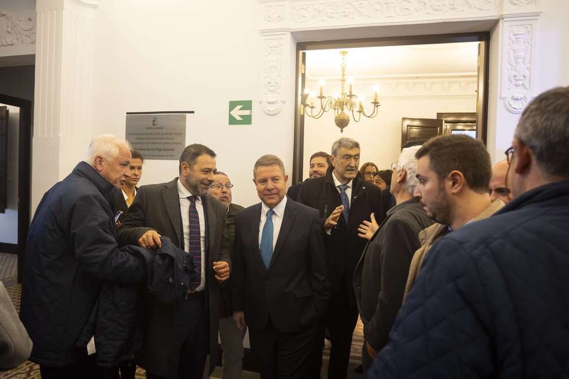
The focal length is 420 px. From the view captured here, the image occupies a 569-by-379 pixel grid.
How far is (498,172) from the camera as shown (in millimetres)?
2429

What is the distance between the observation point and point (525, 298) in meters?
0.77

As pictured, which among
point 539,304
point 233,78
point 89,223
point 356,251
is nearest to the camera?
point 539,304

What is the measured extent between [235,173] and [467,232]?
11.1 ft

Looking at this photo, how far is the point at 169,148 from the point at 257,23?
150 cm

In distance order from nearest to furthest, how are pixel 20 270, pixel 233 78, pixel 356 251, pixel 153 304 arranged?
pixel 153 304
pixel 356 251
pixel 233 78
pixel 20 270

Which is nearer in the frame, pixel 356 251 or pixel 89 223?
pixel 89 223

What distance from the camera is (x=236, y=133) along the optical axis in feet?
13.5

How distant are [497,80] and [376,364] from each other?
343 cm

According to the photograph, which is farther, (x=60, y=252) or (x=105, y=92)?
(x=105, y=92)

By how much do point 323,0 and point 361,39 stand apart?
0.53 m

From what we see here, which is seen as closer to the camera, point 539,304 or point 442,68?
point 539,304

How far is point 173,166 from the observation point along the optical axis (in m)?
4.27

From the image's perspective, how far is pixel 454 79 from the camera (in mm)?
8921

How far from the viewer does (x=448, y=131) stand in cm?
868

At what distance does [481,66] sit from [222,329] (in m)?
3.22

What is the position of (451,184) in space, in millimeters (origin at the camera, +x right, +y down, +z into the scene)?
(600, -18, 1557)

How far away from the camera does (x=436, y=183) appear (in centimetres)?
158

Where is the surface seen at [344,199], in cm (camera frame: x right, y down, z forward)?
(50, 8, 352)

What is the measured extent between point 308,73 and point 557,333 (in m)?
8.80

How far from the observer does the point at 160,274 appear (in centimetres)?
218

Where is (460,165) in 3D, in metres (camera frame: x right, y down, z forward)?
(0.63, -0.09, 1.54)

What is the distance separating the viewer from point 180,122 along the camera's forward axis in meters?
4.23
